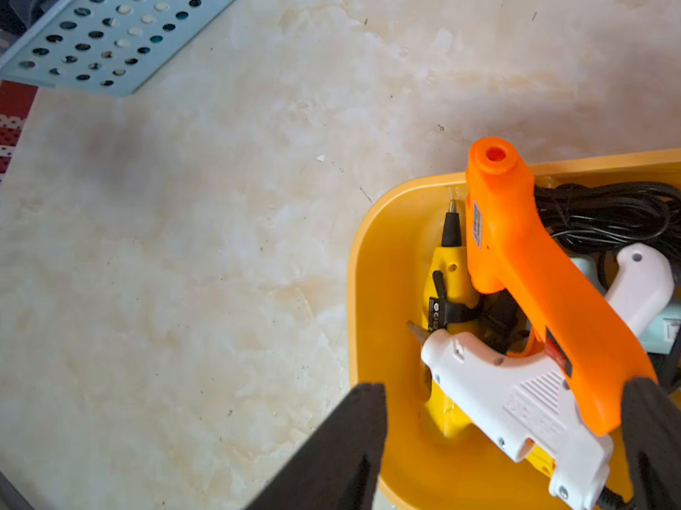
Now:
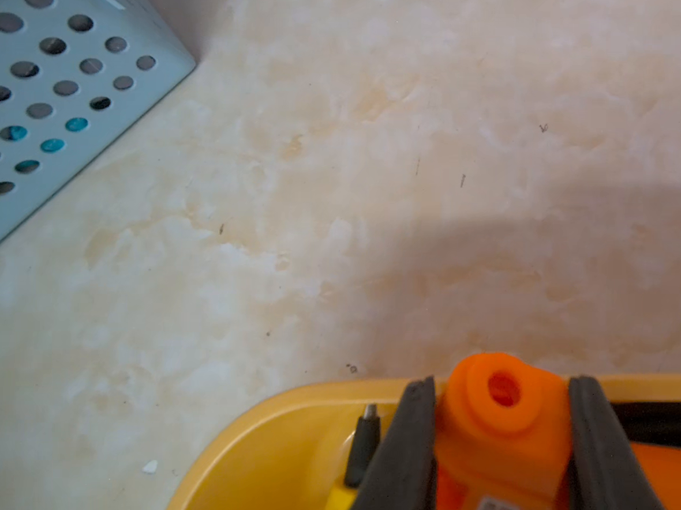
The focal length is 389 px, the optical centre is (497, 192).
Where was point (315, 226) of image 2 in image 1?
[427, 31]
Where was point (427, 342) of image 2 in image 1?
[490, 121]
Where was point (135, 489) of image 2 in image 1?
[312, 167]
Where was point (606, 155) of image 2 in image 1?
[646, 15]
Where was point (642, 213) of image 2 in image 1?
[658, 64]
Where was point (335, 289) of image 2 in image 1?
[436, 76]
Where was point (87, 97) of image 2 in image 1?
out of view
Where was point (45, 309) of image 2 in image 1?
[258, 55]
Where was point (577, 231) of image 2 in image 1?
[608, 68]
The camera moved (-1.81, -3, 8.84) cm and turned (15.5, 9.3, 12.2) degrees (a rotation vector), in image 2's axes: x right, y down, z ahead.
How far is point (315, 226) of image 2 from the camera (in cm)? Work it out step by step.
Same point in image 1: (427, 31)
Lens distortion: small, but non-square pixels can throw off triangulation
Depth ≈ 19.6 cm
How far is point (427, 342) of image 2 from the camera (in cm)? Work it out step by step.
Same point in image 1: (490, 121)
Lens distortion: small, but non-square pixels can throw off triangulation
Depth ≈ 17.5 cm
